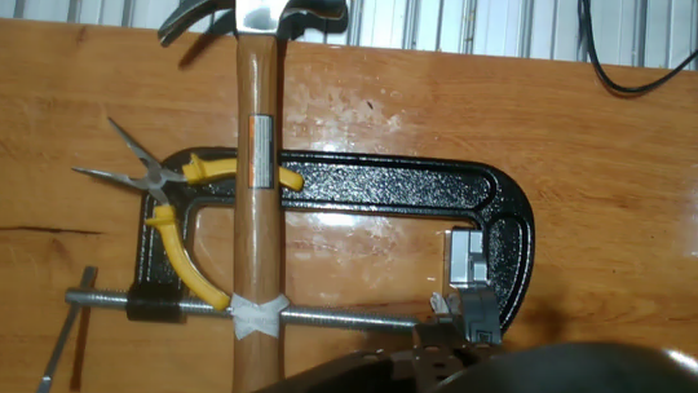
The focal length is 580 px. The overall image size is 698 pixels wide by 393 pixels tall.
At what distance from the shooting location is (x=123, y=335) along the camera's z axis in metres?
0.447

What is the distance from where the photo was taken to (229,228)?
0.457m

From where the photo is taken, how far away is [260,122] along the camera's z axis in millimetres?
414

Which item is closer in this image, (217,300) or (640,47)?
(217,300)

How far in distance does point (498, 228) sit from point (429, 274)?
0.205ft

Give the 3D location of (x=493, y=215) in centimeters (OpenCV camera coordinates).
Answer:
(10.8, 1.4, 44.1)

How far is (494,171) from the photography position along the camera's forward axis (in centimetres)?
44.5

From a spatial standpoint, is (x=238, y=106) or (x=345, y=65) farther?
(x=345, y=65)

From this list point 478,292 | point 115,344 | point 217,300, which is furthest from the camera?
point 115,344

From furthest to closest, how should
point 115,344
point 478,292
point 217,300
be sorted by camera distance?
point 115,344, point 217,300, point 478,292

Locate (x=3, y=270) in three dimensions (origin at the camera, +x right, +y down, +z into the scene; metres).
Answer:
(-0.270, 0.058, 0.452)

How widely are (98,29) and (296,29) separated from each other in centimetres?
15.9

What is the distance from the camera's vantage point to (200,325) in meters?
0.448

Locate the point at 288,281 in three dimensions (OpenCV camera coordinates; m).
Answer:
(-0.047, 0.066, 0.451)

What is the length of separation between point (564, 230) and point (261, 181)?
23.3 cm

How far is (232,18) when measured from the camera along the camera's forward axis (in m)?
0.471

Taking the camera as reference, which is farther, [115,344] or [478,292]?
[115,344]

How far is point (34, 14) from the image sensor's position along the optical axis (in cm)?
47.3

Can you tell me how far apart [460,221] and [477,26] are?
0.157m

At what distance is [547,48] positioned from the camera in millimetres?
468

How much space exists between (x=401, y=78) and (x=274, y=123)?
112mm

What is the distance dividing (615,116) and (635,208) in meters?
0.072

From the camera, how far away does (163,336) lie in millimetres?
447
